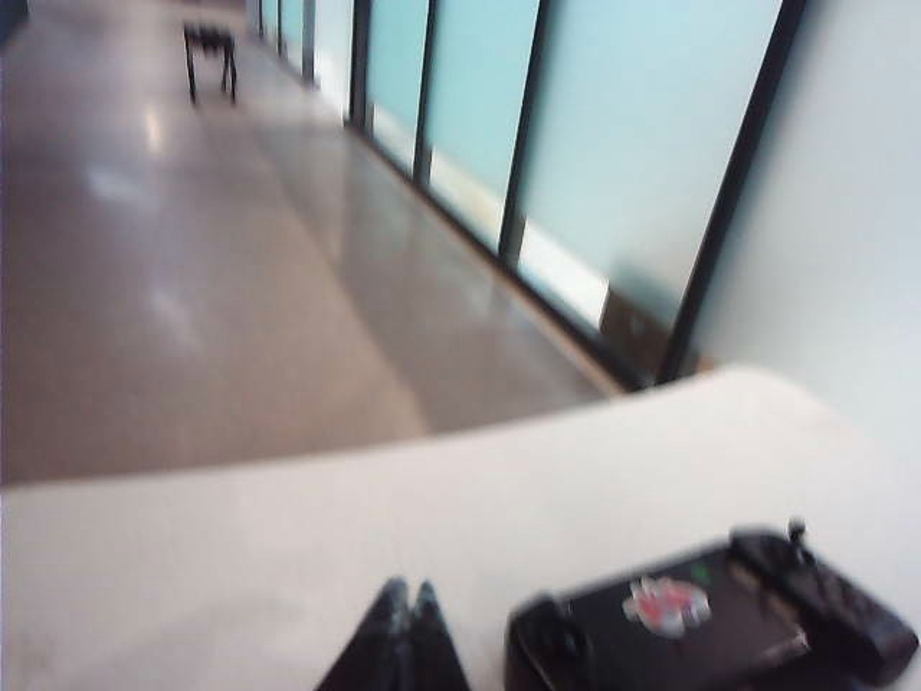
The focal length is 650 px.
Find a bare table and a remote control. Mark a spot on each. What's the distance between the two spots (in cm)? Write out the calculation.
Bare table: pixel (288, 549), depth ≈ 40.2 cm
Remote control: pixel (705, 628), depth ≈ 35.4 cm
Offset across the image ≈ 24.0 cm
Depth offset = 40.2 − 35.4 = 4.8 cm
Straight-line distance = √(offset across the image² + depth offset²) = √(24.0² + 4.8²) = 24.5 cm
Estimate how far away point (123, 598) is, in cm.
35.5
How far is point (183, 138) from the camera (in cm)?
350.3
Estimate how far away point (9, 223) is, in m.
2.333
